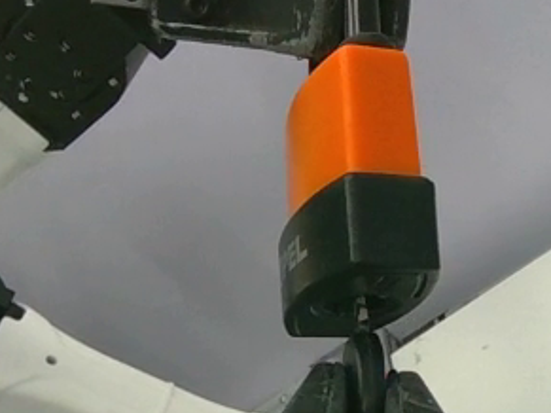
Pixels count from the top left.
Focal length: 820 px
> How far apart, point to point, are the point at <508, 63> and the key located at <362, 351>, in cm?
62.3 cm
> I want the one farther from the camera, the point at <523, 197> or the key located at <362, 351>.
The point at <523, 197>
> Say the depth of the point at <158, 163>. Measure in cm.
75.7 cm
> Quick one: depth of the point at <150, 110>, in cm?
73.3 cm
